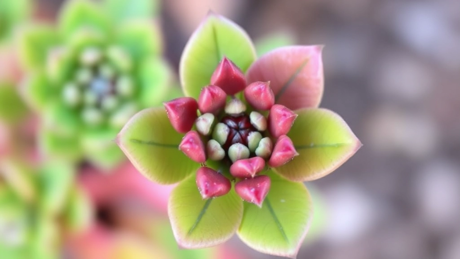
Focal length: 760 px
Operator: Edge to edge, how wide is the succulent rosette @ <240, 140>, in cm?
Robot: ~5.9 cm
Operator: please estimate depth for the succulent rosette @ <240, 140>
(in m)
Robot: ~0.187 m
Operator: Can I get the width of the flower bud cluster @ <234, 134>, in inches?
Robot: ~1.3 in
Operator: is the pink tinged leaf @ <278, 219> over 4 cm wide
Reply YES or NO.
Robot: NO
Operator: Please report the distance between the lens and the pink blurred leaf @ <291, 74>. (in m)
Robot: ~0.199 m
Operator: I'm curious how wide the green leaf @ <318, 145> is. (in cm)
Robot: ~2.0 cm
